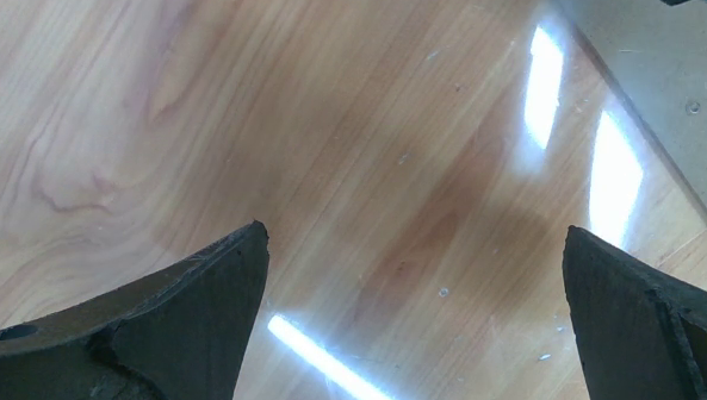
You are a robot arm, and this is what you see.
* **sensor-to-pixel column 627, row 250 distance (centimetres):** 15
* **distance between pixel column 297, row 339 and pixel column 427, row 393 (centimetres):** 5
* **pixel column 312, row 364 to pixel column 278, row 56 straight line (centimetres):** 10
